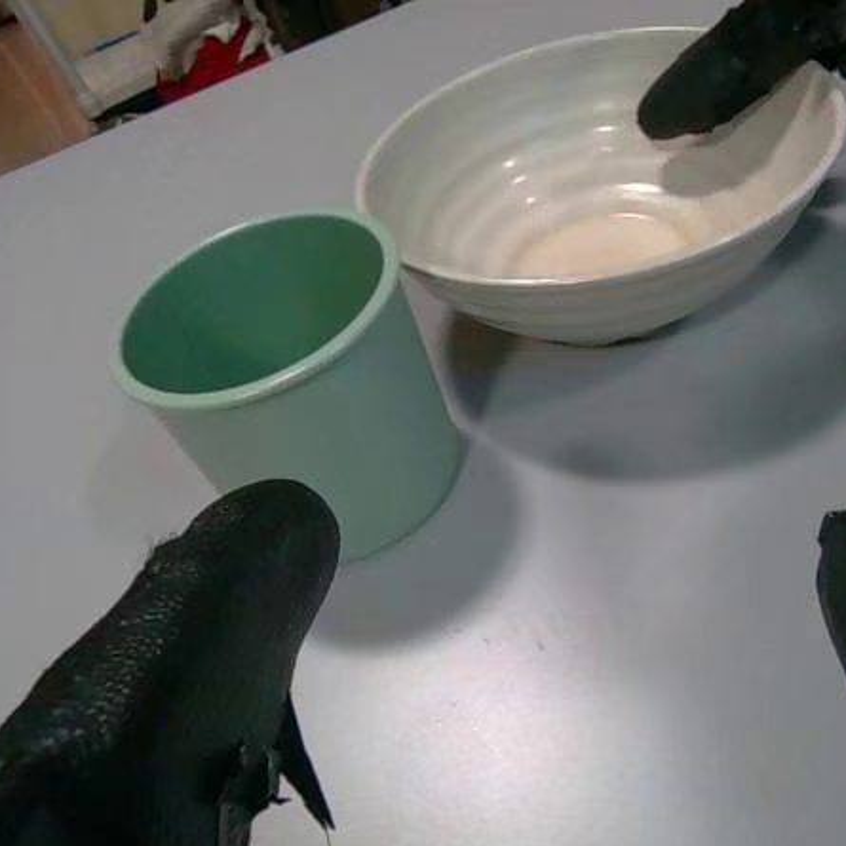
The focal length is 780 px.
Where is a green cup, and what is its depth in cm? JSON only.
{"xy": [314, 381], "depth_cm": 17.7}
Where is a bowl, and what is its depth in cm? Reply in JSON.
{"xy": [525, 198], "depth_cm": 31.1}
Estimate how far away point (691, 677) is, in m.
0.19
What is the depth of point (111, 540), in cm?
25.3
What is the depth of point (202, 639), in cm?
6.6
